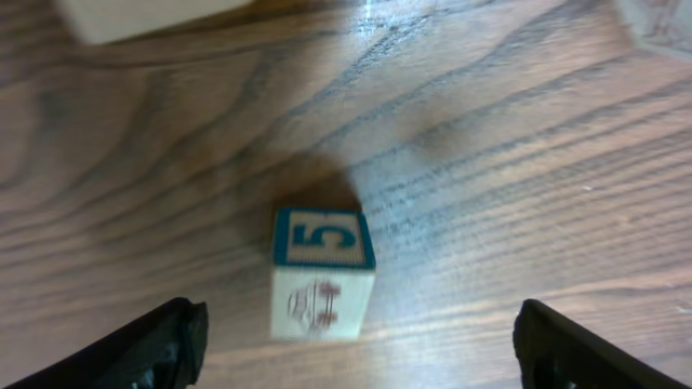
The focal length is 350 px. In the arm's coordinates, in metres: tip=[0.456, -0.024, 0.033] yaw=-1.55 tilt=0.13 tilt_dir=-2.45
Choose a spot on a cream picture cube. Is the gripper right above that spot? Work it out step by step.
Cream picture cube: at (322, 277)
Where the gripper would land: (341, 297)
Offset right in the picture ≈ -0.006 m
Offset up in the picture ≈ 0.009 m
Picture right, in the arm's axes = (cos(yaw), sin(yaw)) = (cos(-1.55), sin(-1.55)) = (0.021, -1.000)
Picture up, in the arm's axes = (-sin(yaw), cos(yaw)) = (1.000, 0.021)
Move = offset right * picture right + offset up * picture up = -0.006 * (0.021, -1.000) + 0.009 * (1.000, 0.021) = (0.009, 0.006) m
Goal = tip + move = (0.456, -0.024) + (0.009, 0.006) = (0.465, -0.018) m
Distance to move = sqrt(0.009^2 + 0.006^2) = 0.011 m
Lined up (within 0.02 m)? 0.011 < 0.02, so yes
